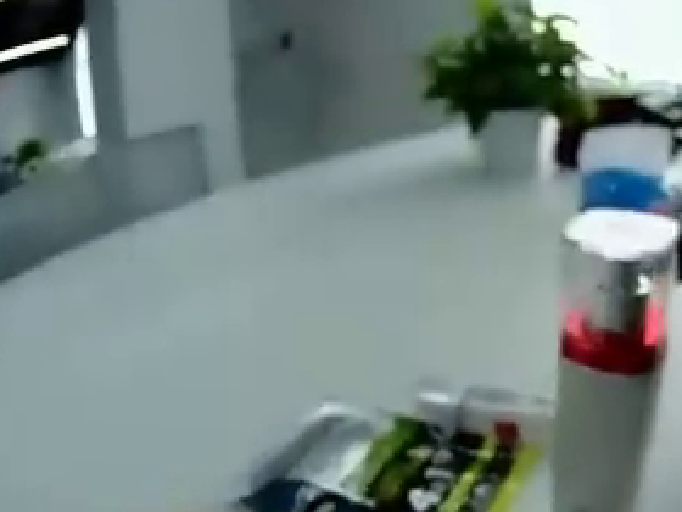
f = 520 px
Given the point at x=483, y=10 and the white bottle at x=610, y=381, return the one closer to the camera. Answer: the white bottle at x=610, y=381
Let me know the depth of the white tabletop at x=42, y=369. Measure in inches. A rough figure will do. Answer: 20 inches
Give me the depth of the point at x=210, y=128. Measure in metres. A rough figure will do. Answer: 2.74 metres
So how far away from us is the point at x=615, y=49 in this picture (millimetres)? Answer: 1887 millimetres
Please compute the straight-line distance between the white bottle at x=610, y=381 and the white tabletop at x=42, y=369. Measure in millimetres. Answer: 565 millimetres
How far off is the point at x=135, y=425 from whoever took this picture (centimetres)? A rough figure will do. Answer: 38 centimetres
